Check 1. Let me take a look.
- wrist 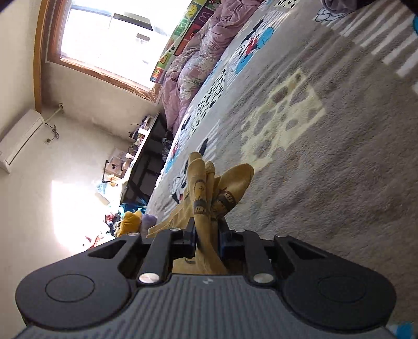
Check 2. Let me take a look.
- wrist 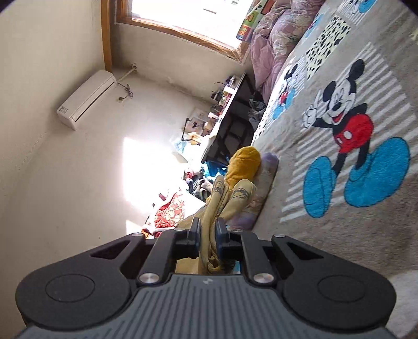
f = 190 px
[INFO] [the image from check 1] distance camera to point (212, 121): 0.51m.
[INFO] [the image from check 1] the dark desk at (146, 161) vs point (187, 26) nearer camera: Point (187, 26).
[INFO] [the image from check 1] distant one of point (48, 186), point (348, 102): Point (48, 186).
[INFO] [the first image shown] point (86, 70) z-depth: 1.57m.
